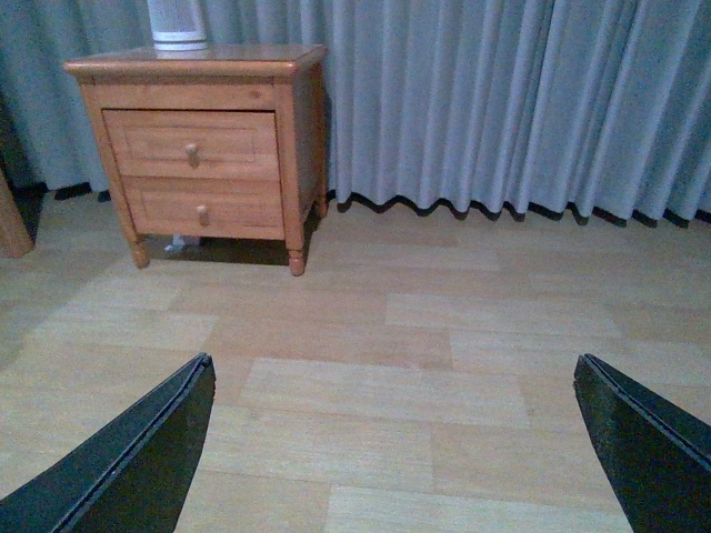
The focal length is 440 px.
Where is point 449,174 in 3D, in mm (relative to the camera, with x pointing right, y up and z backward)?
(278, 288, -1315)

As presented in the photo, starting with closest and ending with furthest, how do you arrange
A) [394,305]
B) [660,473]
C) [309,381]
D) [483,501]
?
[660,473] → [483,501] → [309,381] → [394,305]

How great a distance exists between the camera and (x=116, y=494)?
0.219ft

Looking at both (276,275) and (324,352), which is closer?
(324,352)

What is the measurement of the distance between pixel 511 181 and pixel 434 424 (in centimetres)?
85.5

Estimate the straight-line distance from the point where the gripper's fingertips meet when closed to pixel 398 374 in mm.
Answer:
776

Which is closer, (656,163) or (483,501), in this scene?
(483,501)

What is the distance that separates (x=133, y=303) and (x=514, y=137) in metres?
1.084

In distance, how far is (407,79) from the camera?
3.888ft

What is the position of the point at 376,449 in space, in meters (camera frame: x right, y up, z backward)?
(0.032, -0.285, -0.708)

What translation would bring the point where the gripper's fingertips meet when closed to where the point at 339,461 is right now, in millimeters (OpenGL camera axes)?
(-34, -273, -587)

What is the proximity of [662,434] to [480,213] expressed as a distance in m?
1.461

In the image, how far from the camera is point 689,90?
1113 mm

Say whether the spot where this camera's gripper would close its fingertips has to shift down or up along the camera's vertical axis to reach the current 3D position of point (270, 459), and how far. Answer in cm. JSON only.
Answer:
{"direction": "down", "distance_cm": 27.1}

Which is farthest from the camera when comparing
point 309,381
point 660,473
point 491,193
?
point 491,193

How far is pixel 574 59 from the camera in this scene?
1126 mm

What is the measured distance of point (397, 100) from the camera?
3.997 feet

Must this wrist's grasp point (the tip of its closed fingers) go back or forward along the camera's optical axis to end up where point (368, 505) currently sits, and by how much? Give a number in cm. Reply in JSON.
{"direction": "forward", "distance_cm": 52.5}

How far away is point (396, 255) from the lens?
123.3 cm

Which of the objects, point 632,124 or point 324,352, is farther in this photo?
point 632,124

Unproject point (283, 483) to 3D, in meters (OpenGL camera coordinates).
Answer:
(-0.107, -0.314, -0.653)

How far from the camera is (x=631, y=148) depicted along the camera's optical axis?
3.983ft

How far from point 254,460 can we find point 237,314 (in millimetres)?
392

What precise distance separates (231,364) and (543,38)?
42.56 inches

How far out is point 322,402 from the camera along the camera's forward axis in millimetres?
790

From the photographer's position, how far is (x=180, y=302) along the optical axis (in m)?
1.035

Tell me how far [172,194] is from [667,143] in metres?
1.297
